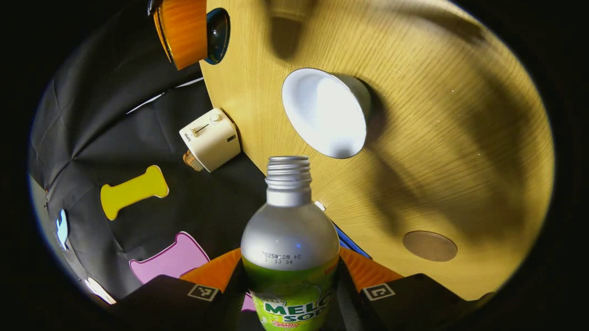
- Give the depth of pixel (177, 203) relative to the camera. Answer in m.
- 0.476 m
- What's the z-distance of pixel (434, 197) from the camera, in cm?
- 13.6 cm
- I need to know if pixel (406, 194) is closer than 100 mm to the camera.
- no
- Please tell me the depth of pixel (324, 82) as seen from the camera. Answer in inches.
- 4.6 in
